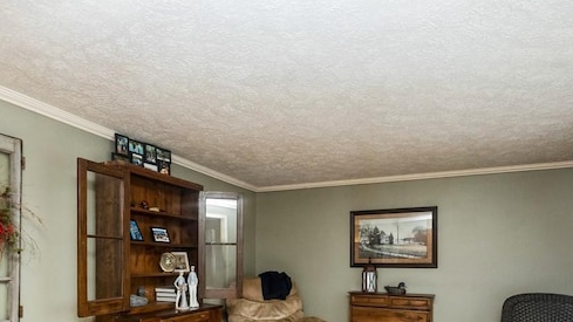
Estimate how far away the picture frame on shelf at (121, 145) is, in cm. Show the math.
Endpoints: (121, 134), (121, 155)
Actual size ≈ 17.8 cm
Apparent size = 155 − 134 = 21 px
Focal length ≈ 400 px
Depth = focal length × actual size ÷ apparent size = 400 × 17.8 ÷ 21 = 339.0 cm
